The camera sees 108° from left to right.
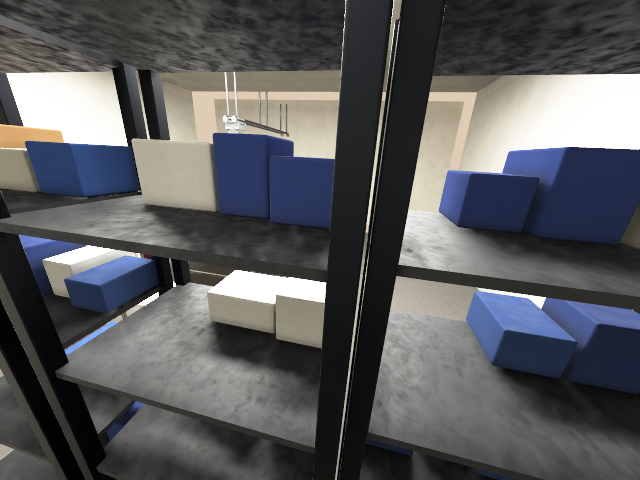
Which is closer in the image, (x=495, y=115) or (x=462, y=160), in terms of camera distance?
(x=495, y=115)

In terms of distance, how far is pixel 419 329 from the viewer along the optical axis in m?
0.888

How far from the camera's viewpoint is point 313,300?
72.2 centimetres

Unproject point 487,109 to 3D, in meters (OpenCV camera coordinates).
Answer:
(3.173, -2.472, 4.433)

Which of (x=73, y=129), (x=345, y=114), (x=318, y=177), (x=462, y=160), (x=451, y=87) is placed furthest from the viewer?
(x=462, y=160)

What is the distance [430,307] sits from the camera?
3.390 m

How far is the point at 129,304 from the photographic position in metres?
0.941

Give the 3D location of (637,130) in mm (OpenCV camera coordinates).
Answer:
(2482, -856, 1829)

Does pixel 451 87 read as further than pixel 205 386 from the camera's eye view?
Yes

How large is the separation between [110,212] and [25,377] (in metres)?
0.530

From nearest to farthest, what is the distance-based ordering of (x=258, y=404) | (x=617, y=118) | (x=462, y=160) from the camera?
1. (x=258, y=404)
2. (x=617, y=118)
3. (x=462, y=160)

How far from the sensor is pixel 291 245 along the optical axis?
0.459m

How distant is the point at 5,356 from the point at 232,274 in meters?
0.600

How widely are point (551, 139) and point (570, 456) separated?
3.477m

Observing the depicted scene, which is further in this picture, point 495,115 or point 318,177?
point 495,115

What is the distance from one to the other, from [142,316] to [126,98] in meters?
0.790

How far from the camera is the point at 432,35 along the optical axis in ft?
0.932

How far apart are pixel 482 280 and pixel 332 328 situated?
10.03 inches

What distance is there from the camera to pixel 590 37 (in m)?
0.465

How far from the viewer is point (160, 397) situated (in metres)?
0.594

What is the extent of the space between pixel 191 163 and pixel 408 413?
86.1 centimetres

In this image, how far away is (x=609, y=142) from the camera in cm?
203.7

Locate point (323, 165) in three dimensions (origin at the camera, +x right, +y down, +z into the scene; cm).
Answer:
(0.8, -16.6, 52.1)
